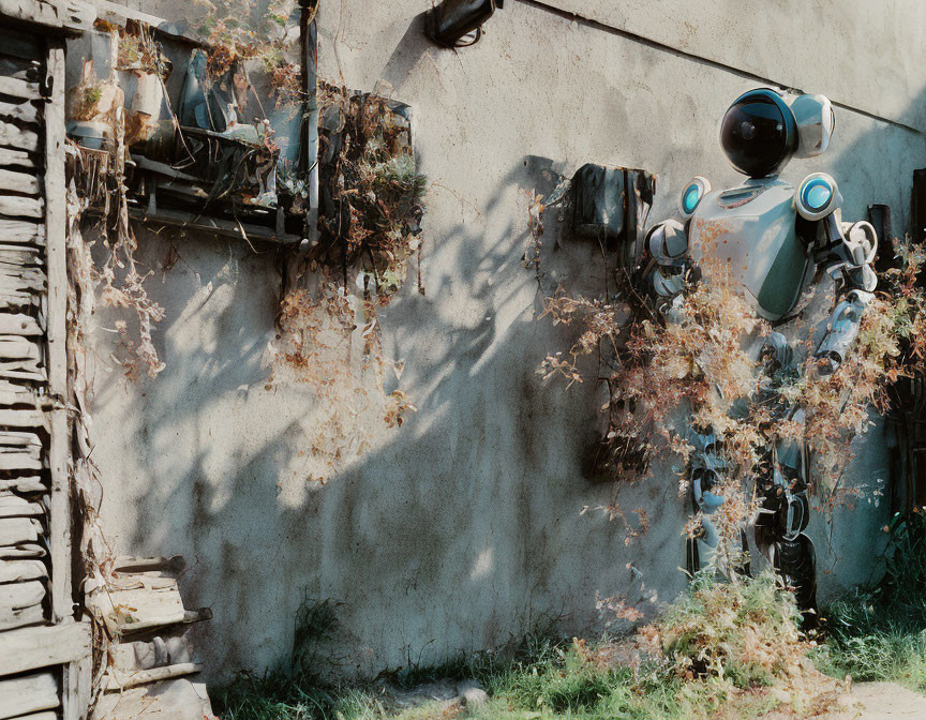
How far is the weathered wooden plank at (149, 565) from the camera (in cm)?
323.2
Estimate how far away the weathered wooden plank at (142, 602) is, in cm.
289.1
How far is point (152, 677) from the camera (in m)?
2.791
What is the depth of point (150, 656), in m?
2.877
